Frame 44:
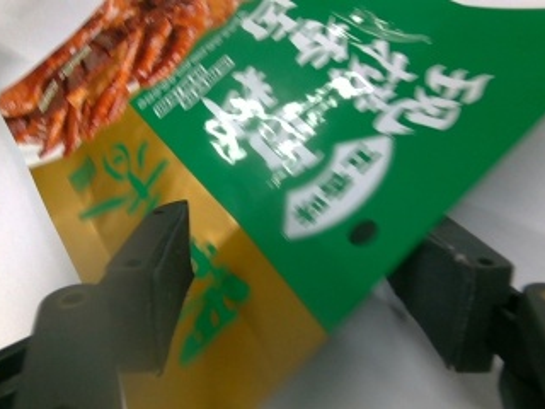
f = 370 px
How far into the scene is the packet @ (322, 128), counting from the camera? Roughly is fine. That's 13cm.
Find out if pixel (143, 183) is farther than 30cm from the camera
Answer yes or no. No
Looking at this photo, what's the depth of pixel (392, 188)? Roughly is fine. The depth is 11cm.
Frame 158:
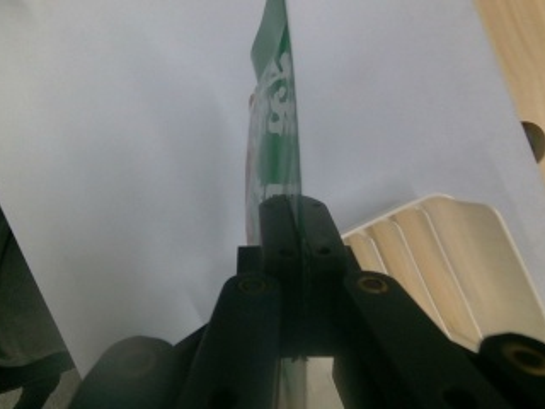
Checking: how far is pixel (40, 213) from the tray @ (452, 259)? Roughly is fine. approx 40cm
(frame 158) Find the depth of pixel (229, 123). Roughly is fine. The depth is 35cm.
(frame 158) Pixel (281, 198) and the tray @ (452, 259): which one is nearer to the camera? Pixel (281, 198), I think.
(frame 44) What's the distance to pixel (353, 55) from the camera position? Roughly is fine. About 13cm.
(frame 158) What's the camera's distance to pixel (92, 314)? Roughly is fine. About 35cm.
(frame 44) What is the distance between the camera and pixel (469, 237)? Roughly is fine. It's roughly 8cm from the lens.
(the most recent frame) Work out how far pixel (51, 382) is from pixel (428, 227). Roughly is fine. It comes to 65cm.
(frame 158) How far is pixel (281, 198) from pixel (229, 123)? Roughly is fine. The distance is about 24cm.
